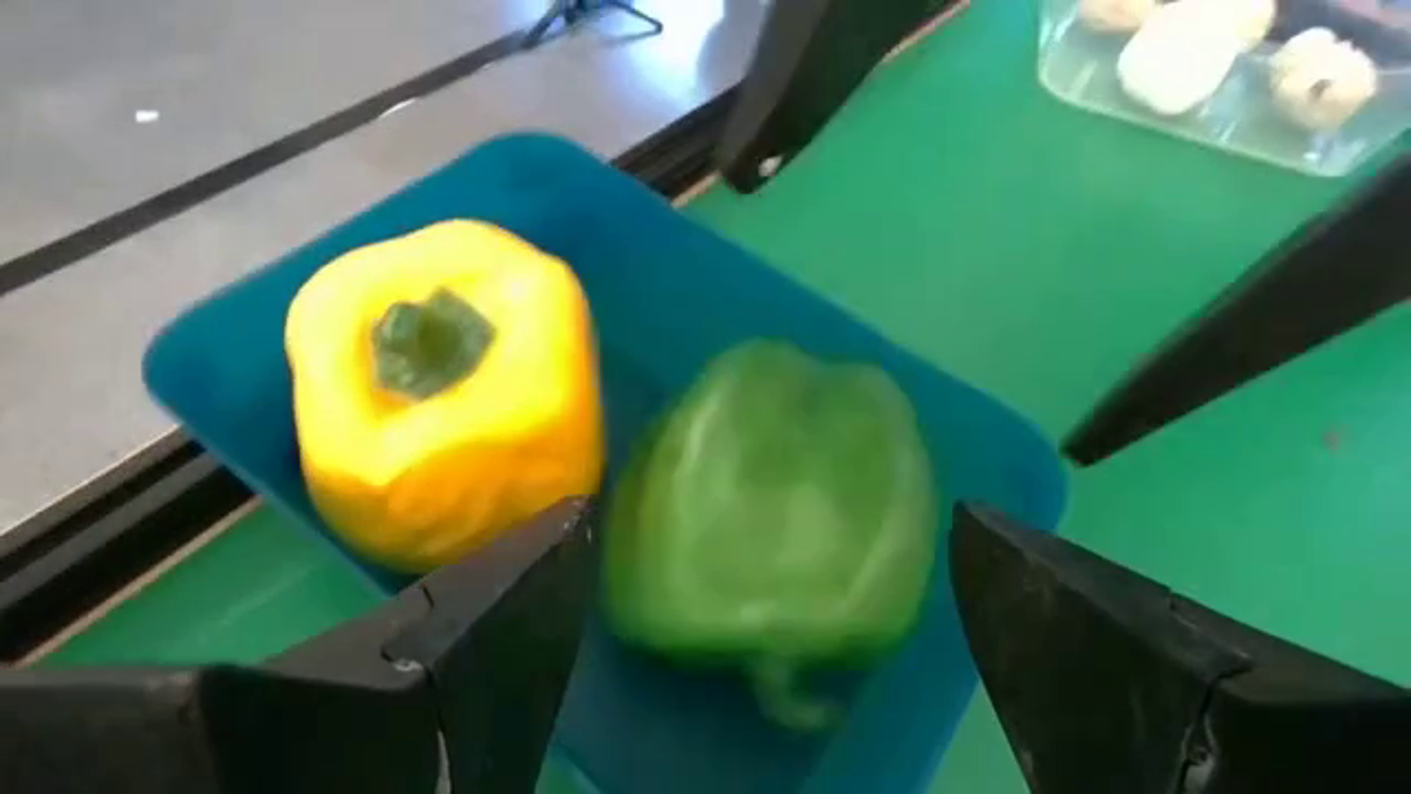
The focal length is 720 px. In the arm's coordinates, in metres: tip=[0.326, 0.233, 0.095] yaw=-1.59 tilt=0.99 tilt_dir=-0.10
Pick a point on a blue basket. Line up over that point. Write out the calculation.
Blue basket: at (660, 263)
Where the gripper would land: (739, 623)
Error right in the picture: about -0.019 m
Error up in the picture: about 0.114 m
Picture right, in the arm's axes = (cos(yaw), sin(yaw)) = (cos(-1.59), sin(-1.59)) = (-0.019, -1.000)
Picture up, in the arm's axes = (-sin(yaw), cos(yaw)) = (1.000, -0.019)
Move = error right * picture right + error up * picture up = -0.019 * (-0.019, -1.000) + 0.114 * (1.000, -0.019) = (0.114, 0.017) m
Target = tip + move = (0.326, 0.233) + (0.114, 0.017) = (0.440, 0.250) m
Distance to move = sqrt(0.114^2 + 0.017^2) = 0.115 m
Lined up already (within 0.02 m)? 0.115 >= 0.02, so no
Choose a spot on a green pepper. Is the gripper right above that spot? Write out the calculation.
Green pepper: at (770, 530)
Where the gripper would land: (739, 623)
Error right in the picture: about 0.007 m
Error up in the picture: about 0.018 m
Picture right, in the arm's axes = (cos(yaw), sin(yaw)) = (cos(-1.59), sin(-1.59)) = (-0.019, -1.000)
Picture up, in the arm's axes = (-sin(yaw), cos(yaw)) = (1.000, -0.019)
Move = error right * picture right + error up * picture up = 0.007 * (-0.019, -1.000) + 0.018 * (1.000, -0.019) = (0.018, -0.007) m
Target = tip + move = (0.326, 0.233) + (0.018, -0.007) = (0.344, 0.226) m
Distance to move = sqrt(0.018^2 + (-0.007)^2) = 0.019 m
Lined up (within 0.02 m)? 0.019 < 0.02, so yes
